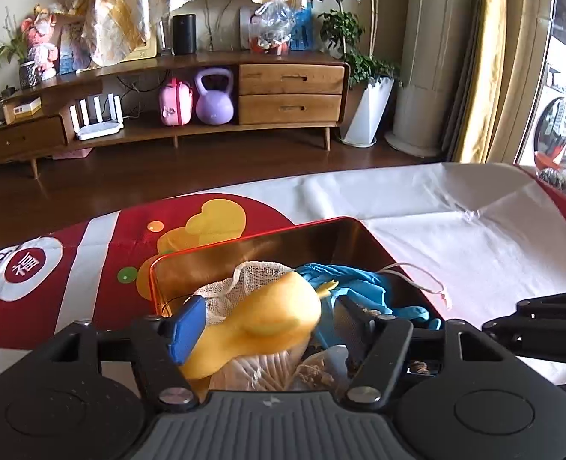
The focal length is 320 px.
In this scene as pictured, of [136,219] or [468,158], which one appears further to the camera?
[468,158]

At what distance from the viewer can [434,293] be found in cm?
20.9

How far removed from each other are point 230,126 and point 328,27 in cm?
72.4

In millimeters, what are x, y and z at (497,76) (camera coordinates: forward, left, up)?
(1174, -1060, 737)

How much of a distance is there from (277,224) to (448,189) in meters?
0.279

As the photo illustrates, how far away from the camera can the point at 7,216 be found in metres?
1.044

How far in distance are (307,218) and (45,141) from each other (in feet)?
4.710

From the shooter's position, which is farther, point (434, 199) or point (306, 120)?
point (306, 120)

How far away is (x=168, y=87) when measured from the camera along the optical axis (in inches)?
49.59

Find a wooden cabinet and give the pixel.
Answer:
[291,98]

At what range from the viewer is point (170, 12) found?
114.7 cm

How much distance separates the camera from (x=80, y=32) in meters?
1.117

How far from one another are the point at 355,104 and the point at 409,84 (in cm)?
33.9

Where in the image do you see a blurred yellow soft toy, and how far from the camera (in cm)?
(274, 321), 16.9 cm

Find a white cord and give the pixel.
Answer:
[424,282]

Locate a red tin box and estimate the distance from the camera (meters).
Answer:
(231, 246), 0.251 meters

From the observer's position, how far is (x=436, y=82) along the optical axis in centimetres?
137.2

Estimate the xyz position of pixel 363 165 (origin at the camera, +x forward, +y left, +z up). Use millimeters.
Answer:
(1535, -401, 315)

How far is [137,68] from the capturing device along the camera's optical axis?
115.1cm

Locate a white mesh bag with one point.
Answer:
(227, 293)

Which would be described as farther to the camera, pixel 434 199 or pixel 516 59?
pixel 516 59

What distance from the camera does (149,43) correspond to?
1246 millimetres
